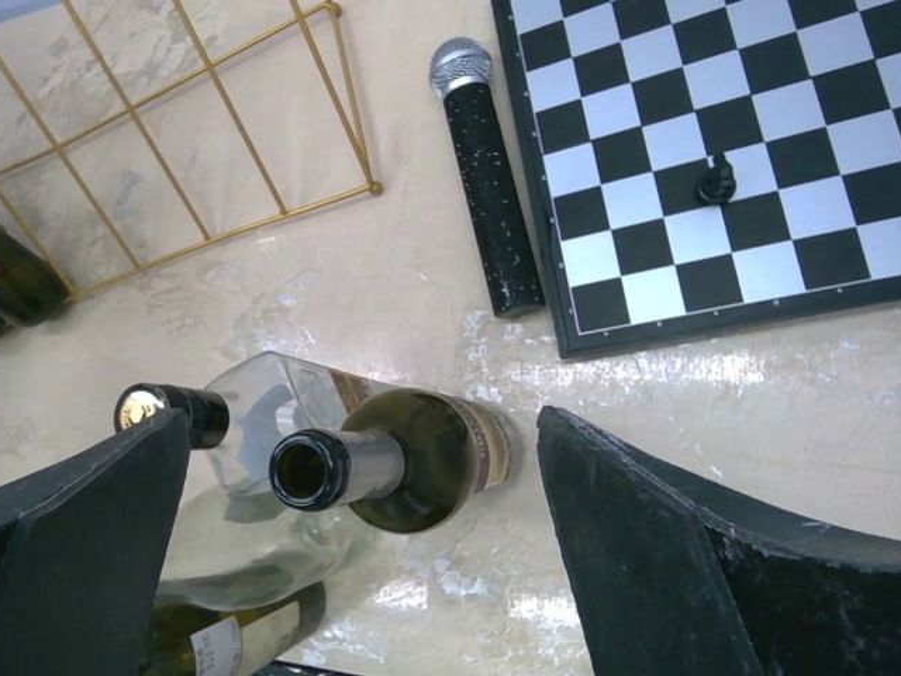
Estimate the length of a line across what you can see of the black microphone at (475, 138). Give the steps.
Actual size ≈ 22.7 cm
Opposite edges: (453, 38), (515, 316)
Apparent size = sqrt((515 - 453)^2 + (316 - 38)^2) = 285 px
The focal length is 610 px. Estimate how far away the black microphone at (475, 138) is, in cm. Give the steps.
Distance = focal length * actual size / apparent size = 610 * 22.7 / 285 = 48.6 cm
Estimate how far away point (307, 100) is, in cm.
58.3
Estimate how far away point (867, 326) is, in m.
0.393
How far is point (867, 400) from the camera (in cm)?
38.8
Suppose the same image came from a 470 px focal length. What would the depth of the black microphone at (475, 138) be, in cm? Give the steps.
Distance = focal length * actual size / apparent size = 470 * 22.7 / 285 = 37.4 cm
